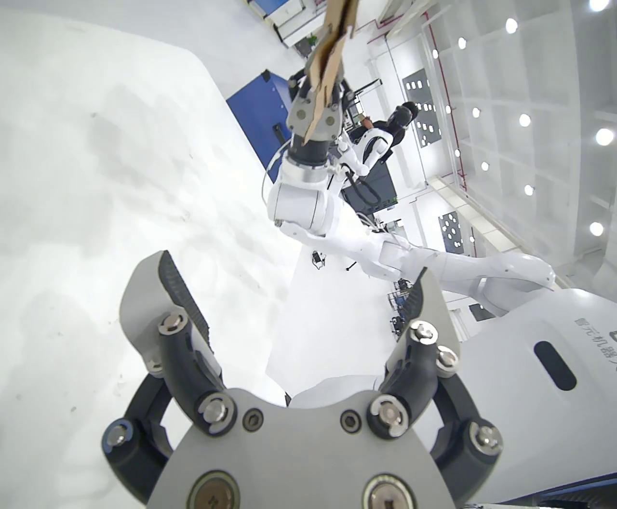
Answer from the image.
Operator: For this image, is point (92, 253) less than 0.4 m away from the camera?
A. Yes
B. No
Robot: A.
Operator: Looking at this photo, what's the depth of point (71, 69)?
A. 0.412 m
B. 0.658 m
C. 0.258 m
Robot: C.
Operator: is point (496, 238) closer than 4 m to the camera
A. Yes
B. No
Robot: B.
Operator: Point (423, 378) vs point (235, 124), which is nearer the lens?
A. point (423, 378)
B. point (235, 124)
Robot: A.
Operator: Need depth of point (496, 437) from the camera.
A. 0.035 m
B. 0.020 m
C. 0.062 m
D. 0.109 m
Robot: C.
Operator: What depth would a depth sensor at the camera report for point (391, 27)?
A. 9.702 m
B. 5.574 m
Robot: B.
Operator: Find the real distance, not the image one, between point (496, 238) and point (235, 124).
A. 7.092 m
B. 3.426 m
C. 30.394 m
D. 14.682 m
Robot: A.
